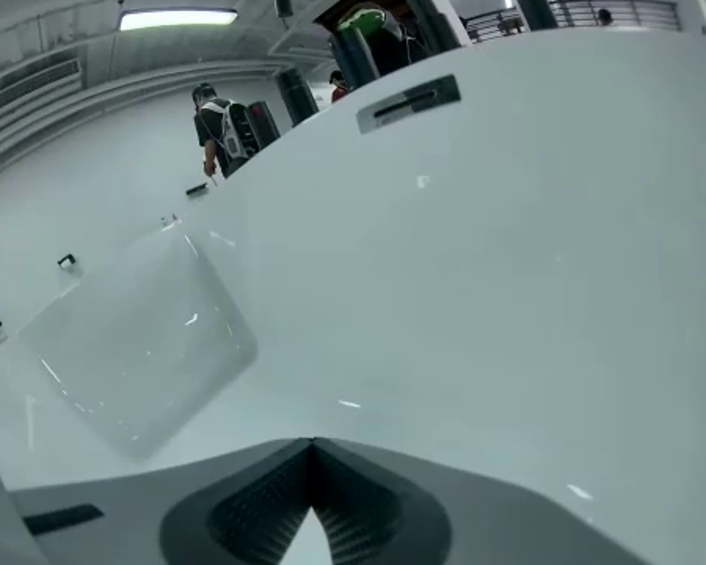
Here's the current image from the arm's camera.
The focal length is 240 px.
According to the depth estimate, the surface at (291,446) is 80 mm from the camera.
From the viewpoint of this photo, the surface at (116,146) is 1669 mm away.
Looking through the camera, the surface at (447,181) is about 193 mm away.
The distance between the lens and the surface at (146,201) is 1995 mm.
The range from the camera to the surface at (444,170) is 191 mm.
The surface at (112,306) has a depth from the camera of 411 mm.
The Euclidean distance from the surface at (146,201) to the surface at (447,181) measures 3034 mm.
